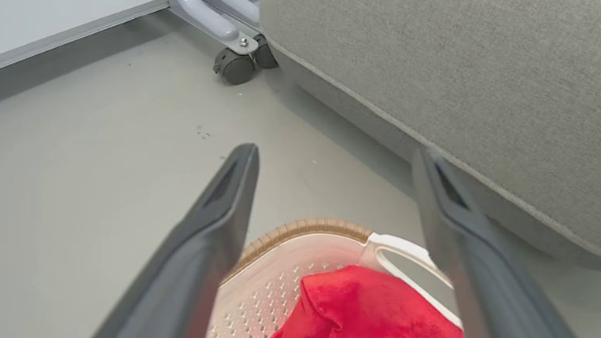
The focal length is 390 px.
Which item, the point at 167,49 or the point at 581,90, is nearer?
the point at 581,90

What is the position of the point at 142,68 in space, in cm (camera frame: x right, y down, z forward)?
(-26.2, -16.8, 64.2)

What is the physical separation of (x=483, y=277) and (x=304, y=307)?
0.871 ft

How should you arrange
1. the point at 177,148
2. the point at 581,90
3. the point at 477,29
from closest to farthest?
the point at 581,90, the point at 477,29, the point at 177,148

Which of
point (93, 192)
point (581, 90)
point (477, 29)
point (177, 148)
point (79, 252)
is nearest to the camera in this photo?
point (581, 90)

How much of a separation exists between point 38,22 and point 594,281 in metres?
0.801

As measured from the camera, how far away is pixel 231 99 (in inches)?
23.86

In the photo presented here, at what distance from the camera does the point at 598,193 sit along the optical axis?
30.2cm

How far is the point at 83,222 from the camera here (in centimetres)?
46.3

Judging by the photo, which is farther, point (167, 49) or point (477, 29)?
point (167, 49)

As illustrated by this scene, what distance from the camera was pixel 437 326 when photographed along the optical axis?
0.264 meters

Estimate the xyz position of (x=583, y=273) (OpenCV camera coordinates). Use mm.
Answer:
(340, 127, 444)

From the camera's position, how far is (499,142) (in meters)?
0.341

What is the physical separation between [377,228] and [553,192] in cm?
20.0

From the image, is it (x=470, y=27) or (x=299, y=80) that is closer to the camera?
(x=470, y=27)

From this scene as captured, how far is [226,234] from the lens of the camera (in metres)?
0.082

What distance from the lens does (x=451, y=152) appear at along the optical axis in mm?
389

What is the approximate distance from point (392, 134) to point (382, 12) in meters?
0.146

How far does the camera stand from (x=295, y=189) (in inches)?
19.86

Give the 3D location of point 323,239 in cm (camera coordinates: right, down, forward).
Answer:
(1.9, 5.4, 30.2)

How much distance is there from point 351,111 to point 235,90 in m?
0.223

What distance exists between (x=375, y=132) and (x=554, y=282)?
10.77 inches

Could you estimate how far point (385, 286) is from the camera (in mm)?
281
